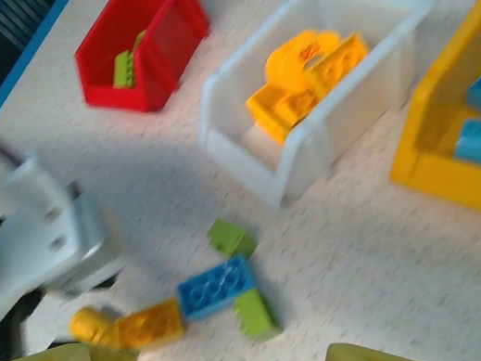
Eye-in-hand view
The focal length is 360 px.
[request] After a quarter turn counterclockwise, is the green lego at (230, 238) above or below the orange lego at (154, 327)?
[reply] above
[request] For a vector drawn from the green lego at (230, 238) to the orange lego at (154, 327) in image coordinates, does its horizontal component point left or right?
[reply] left
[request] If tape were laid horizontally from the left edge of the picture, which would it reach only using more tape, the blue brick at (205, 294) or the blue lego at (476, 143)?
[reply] the blue lego
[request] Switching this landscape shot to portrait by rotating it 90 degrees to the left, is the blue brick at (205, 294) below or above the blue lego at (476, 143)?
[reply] below
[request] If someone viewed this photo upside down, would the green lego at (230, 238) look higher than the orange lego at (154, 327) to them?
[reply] no
